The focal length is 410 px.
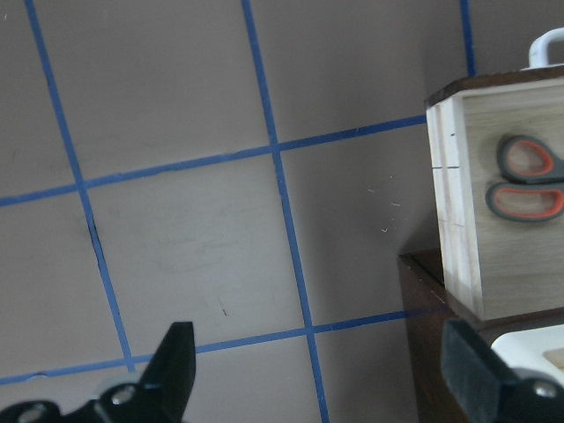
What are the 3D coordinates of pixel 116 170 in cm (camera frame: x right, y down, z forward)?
(-20.5, -4.9, 49.5)

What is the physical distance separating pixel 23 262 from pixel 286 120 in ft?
1.22

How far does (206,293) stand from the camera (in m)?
0.51

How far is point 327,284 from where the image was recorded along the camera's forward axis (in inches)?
20.08

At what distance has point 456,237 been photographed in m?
0.37

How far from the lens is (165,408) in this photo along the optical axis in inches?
3.80

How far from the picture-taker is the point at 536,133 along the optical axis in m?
0.37

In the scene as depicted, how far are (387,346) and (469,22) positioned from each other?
403 mm

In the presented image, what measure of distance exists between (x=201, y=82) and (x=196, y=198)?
0.14 metres

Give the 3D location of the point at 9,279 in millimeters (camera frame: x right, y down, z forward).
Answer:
(-349, 88, 513)

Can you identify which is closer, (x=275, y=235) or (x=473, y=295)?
(x=473, y=295)

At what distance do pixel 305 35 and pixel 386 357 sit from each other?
0.41m

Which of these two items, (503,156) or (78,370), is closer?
(503,156)

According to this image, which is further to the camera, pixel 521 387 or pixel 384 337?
pixel 384 337

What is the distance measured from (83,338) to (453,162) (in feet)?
1.59

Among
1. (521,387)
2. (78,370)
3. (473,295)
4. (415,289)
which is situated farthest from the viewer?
(78,370)

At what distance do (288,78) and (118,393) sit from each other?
1.433 ft

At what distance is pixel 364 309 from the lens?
51.4 cm

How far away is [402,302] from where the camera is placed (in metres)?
0.51

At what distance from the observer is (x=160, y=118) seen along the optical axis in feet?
1.61

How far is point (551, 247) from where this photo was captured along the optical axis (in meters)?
0.38

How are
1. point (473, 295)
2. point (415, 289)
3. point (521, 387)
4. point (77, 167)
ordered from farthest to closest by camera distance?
point (77, 167)
point (415, 289)
point (473, 295)
point (521, 387)

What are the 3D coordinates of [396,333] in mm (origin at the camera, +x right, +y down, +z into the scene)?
(140, 156, 518)
